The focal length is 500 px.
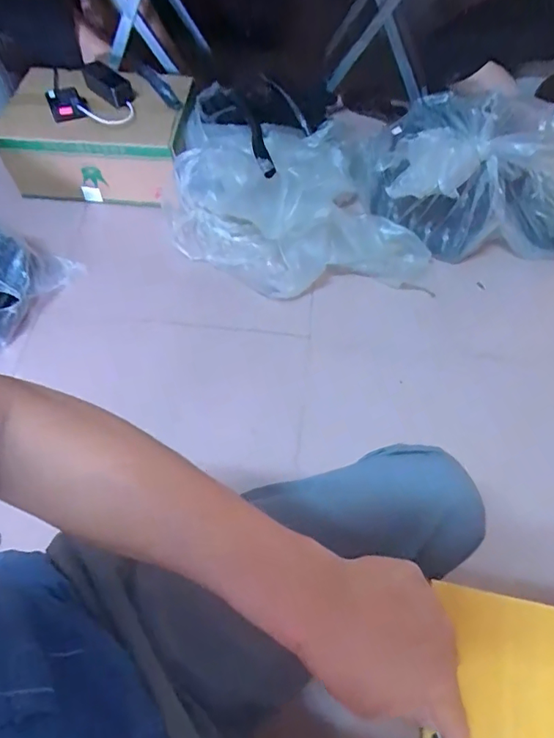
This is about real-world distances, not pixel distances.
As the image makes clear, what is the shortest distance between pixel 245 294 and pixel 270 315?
3.23 inches

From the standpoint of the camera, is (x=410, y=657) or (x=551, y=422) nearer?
(x=410, y=657)

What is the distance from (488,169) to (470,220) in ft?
0.37

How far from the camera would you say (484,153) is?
103.8 centimetres

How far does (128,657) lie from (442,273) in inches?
40.10

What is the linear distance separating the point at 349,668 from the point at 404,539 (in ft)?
0.55

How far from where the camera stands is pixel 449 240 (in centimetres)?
115.7

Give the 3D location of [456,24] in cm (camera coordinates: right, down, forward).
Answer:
(45.3, -86.7, 124.1)

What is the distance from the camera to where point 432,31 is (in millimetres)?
1262

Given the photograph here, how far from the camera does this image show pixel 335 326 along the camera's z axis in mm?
1121

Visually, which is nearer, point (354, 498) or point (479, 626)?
point (479, 626)

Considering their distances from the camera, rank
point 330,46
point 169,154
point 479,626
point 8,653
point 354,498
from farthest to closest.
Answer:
1. point 330,46
2. point 169,154
3. point 354,498
4. point 479,626
5. point 8,653

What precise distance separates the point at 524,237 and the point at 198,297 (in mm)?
786

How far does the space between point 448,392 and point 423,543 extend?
760mm

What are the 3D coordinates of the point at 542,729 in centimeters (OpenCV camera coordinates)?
(18.6, 25.2, 34.8)

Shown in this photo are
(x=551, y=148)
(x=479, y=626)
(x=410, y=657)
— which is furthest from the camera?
(x=551, y=148)

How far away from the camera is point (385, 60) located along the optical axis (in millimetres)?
1333

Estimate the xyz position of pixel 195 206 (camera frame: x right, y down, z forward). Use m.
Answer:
(-0.197, -0.394, 1.214)

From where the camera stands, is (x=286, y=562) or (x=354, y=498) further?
(x=354, y=498)

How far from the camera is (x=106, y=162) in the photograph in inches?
46.18

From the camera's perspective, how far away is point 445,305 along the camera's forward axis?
43.66 inches

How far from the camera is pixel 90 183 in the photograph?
1.25 m

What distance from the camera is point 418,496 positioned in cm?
45.6
